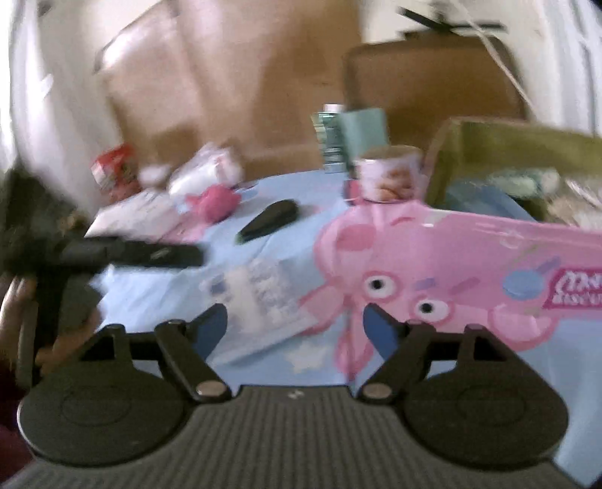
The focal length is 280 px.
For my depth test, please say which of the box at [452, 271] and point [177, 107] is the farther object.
point [177, 107]

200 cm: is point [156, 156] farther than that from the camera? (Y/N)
N

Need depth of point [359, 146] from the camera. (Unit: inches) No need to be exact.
19

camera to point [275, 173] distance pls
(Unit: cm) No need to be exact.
63

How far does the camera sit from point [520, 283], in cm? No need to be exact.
13

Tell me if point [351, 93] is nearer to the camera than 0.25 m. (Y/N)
N

